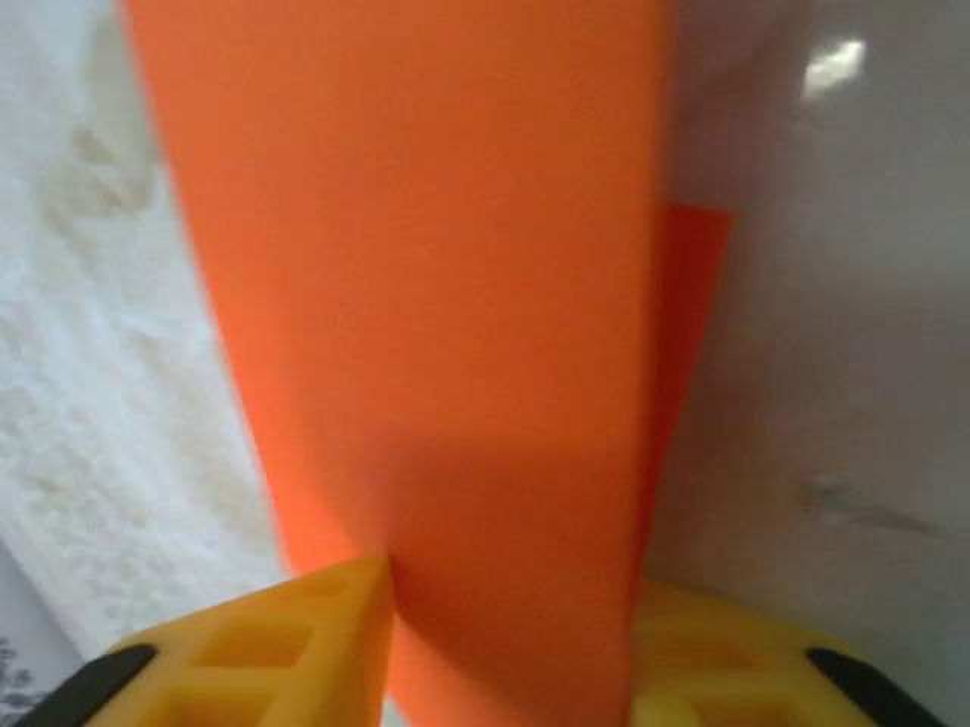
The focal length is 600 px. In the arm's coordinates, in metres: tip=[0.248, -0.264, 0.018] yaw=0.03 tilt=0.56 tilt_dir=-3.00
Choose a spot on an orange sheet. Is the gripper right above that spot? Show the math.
Orange sheet: pixel (419, 190)
Going straight down, the gripper lands at: (480, 586)
Offset right in the picture ≈ -0.005 m
Offset up in the picture ≈ 0.062 m
Picture right, in the arm's axes = (cos(yaw), sin(yaw)) = (cos(0.03), sin(0.03)) = (1.000, 0.030)
Picture up, in the arm's axes = (-sin(yaw), cos(yaw)) = (-0.030, 1.000)
Move = offset right · picture right + offset up · picture up = -0.005 · (1.000, 0.030) + 0.062 · (-0.030, 1.000) = (-0.007, 0.062) m
New position = tip + move = (0.248, -0.264) + (-0.007, 0.062) = (0.241, -0.202) m
Length of the move = √((-0.007)² + 0.062²) = 0.062 m
Lined up (within 0.02 m)? 0.062 ≥ 0.02, so no
